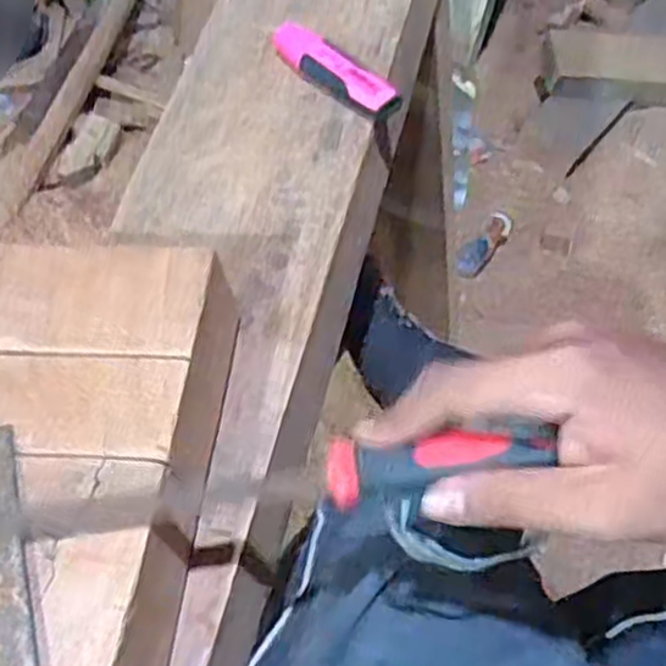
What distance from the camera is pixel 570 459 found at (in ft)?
0.96

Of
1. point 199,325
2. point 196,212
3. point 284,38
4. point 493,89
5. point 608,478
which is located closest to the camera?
point 608,478

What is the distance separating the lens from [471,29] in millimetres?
1534

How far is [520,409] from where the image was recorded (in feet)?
0.94

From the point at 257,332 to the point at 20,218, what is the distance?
0.87 metres

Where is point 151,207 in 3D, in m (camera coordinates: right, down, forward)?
(-0.110, -0.076, 0.497)

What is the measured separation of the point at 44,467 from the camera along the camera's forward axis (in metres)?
0.34

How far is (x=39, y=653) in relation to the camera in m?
0.30

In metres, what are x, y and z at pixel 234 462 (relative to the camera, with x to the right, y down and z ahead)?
(-0.049, 0.064, 0.404)

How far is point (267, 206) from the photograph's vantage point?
0.49 m

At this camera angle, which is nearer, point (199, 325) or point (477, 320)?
point (199, 325)

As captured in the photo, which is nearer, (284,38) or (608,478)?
(608,478)

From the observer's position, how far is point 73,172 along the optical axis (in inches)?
51.16

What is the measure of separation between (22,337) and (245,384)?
0.11 meters

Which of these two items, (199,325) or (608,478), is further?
(199,325)

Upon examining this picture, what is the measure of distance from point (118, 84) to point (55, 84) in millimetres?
136

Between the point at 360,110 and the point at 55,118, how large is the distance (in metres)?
1.06

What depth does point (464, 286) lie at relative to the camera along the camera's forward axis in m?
1.31

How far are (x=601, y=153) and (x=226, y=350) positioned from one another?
4.023 ft

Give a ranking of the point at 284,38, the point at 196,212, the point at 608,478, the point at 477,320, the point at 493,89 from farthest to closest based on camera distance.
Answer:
the point at 493,89, the point at 477,320, the point at 284,38, the point at 196,212, the point at 608,478

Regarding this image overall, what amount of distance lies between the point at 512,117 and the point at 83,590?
1.33 meters

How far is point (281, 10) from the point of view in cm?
58.4

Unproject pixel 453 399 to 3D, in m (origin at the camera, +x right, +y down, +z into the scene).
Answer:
(0.043, 0.024, 0.294)
